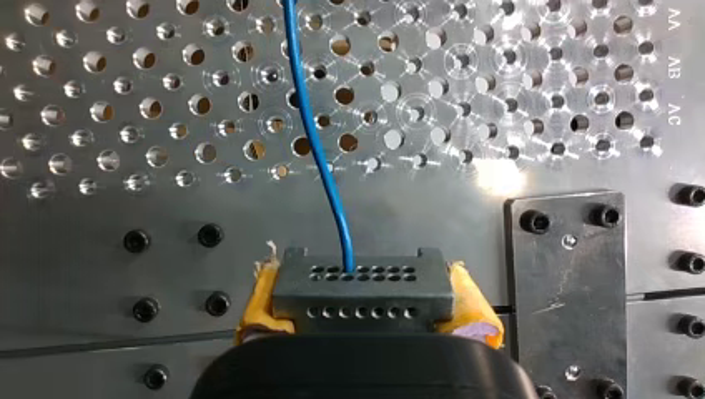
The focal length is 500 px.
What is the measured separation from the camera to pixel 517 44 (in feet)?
0.69

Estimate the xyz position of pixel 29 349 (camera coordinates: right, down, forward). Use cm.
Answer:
(-14.1, 5.9, 21.8)

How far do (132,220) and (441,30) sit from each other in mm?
153

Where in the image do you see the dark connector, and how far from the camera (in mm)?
[363,288], 113 mm

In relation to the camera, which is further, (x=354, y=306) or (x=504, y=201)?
(x=504, y=201)

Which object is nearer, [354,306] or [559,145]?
[354,306]

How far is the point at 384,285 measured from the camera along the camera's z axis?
0.377 ft

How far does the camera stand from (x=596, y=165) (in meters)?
0.22

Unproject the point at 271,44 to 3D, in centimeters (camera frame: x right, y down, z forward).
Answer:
(-3.4, -7.0, 20.7)

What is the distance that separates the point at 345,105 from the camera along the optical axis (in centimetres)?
21.1

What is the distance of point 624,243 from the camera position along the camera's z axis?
21.9cm

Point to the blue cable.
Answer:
(316, 145)

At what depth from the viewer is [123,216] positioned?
213mm

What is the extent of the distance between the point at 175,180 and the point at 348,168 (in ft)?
0.24

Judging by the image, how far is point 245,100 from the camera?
0.21m

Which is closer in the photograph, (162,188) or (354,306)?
(354,306)

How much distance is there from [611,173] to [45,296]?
0.822 ft

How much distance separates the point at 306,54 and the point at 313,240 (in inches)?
3.09

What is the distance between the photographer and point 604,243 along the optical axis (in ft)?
0.72
